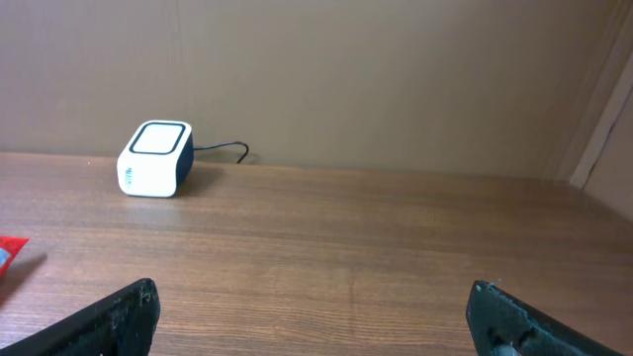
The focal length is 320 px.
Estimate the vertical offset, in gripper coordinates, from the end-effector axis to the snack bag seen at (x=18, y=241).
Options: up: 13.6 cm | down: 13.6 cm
down: 13.6 cm
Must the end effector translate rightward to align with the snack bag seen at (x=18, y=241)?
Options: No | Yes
No
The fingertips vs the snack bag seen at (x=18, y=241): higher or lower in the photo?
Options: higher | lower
lower
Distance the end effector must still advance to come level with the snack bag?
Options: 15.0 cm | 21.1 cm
21.1 cm
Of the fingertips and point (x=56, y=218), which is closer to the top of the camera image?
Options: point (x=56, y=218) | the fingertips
point (x=56, y=218)
